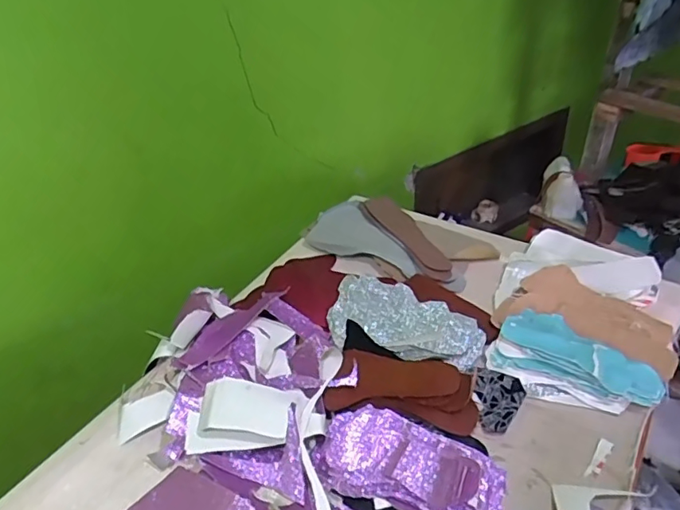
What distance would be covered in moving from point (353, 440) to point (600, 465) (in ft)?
0.925

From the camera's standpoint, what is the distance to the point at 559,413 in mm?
670

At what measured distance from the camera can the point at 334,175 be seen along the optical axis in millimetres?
1288

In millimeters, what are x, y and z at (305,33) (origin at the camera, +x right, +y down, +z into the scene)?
(-87, -559, 1344)

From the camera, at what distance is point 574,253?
83.5 cm

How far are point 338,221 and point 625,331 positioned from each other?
48.7 centimetres

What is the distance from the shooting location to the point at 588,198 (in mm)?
1212

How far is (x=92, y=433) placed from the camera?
68.4cm

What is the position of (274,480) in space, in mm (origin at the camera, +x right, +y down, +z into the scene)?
(-74, 256, 605)

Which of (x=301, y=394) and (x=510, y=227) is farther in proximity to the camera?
(x=510, y=227)

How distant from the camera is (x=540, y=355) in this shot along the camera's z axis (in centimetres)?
70.2

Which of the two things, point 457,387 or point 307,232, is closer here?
point 457,387

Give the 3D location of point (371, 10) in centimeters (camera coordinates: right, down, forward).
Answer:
(6.4, -49.3, 107.9)

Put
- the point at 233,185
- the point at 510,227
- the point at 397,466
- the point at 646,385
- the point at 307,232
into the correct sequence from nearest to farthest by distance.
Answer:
the point at 397,466 → the point at 646,385 → the point at 307,232 → the point at 233,185 → the point at 510,227

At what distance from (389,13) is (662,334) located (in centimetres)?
74.5

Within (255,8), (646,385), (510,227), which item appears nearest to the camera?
(646,385)

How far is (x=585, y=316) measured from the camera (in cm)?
75.6

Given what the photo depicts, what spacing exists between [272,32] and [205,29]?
47.6cm

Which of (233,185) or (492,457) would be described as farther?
(233,185)

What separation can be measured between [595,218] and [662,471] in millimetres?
688

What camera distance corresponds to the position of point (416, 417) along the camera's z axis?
65.2 cm

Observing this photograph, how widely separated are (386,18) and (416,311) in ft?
2.090

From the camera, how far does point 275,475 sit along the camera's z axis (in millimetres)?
607
